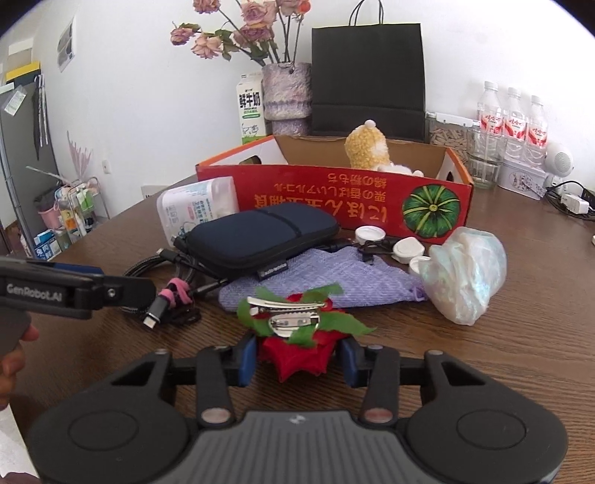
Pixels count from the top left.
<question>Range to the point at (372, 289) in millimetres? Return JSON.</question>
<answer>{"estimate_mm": 185}</answer>
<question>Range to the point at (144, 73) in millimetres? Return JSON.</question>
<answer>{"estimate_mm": 812}</answer>
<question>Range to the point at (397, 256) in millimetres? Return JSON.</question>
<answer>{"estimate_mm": 241}</answer>
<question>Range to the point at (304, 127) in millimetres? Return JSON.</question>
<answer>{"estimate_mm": 625}</answer>
